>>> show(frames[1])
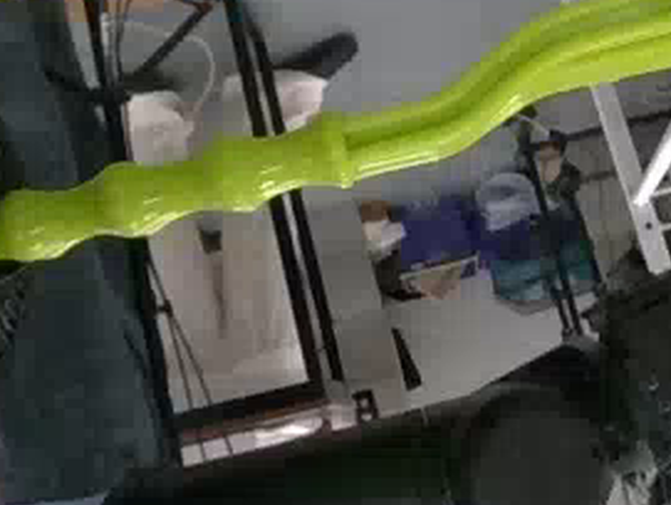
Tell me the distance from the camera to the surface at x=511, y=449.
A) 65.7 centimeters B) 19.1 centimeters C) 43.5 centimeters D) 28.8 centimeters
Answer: C
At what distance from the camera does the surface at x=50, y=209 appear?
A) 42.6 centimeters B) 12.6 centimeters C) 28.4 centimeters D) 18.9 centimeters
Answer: D
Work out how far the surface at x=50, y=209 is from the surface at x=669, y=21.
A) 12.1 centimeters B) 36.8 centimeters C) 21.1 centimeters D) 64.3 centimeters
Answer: A
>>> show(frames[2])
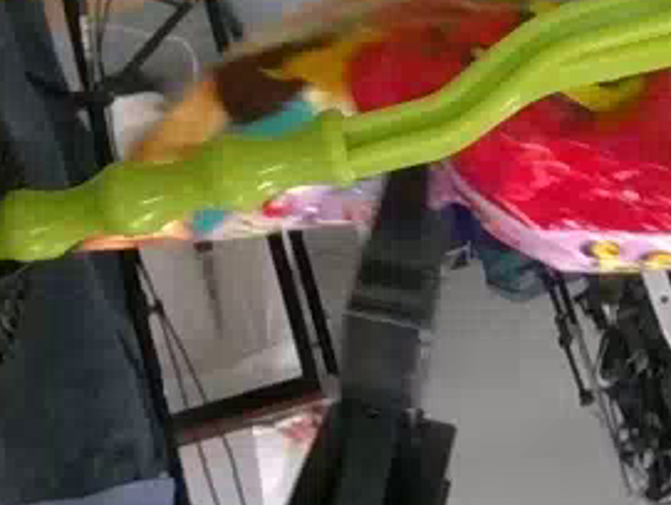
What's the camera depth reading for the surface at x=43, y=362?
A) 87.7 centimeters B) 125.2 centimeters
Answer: B
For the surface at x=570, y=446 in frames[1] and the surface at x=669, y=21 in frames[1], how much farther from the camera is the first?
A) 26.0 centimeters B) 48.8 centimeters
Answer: A
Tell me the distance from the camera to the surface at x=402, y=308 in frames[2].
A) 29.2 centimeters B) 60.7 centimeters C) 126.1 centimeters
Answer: A
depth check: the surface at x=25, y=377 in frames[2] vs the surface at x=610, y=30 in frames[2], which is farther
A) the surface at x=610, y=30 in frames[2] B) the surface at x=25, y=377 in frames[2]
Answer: B
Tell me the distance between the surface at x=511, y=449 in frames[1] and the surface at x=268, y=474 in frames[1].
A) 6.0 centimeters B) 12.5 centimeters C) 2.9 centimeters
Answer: B
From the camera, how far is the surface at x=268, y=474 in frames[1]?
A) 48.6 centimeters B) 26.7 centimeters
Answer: A
